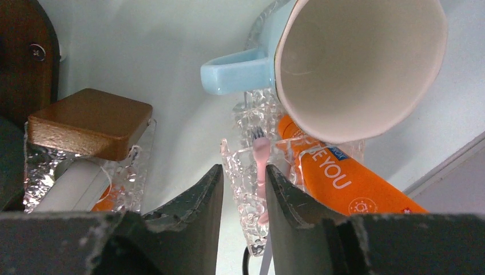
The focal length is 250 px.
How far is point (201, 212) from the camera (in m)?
0.08
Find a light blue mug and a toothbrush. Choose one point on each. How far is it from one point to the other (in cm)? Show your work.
Light blue mug: at (348, 55), depth ≈ 16.7 cm
Toothbrush: at (261, 143), depth ≈ 14.8 cm
Difference across the image ≈ 8.5 cm
Depth difference = 16.7 − 14.8 = 1.9 cm
Total distance = √(difference across the image² + depth difference²) = √(8.5² + 1.9²) = 8.7 cm
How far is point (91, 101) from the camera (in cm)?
19.3
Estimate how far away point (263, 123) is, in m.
0.23
